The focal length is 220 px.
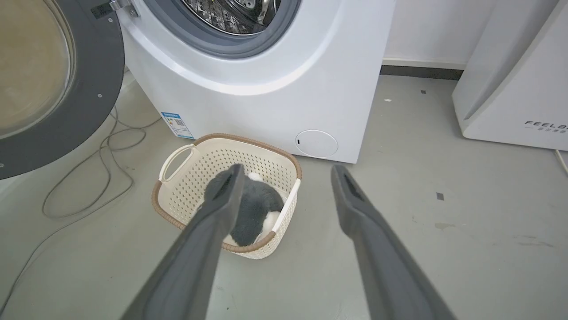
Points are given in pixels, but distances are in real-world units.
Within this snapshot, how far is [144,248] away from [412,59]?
1070 mm

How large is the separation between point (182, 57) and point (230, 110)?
16.3 centimetres

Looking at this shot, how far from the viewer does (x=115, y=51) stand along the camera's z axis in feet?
1.441

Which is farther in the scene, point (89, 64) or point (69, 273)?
point (69, 273)

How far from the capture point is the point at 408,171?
59.7 centimetres

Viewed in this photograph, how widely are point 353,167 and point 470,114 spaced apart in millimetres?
368

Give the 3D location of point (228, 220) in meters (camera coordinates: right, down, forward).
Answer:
(-0.020, 0.024, 0.082)

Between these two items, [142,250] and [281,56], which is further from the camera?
[142,250]

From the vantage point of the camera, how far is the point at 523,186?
52.1 centimetres

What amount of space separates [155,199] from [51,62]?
0.305 m

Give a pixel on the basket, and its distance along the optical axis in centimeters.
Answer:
(195,178), 56.7 centimeters

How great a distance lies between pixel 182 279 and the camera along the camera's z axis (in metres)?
0.056

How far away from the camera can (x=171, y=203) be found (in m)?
0.489

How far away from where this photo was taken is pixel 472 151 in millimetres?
609

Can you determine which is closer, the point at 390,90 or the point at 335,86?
the point at 335,86

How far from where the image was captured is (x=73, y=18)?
358mm

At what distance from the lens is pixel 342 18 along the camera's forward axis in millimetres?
336

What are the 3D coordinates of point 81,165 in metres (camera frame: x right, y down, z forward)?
(-0.738, 0.034, 0.775)
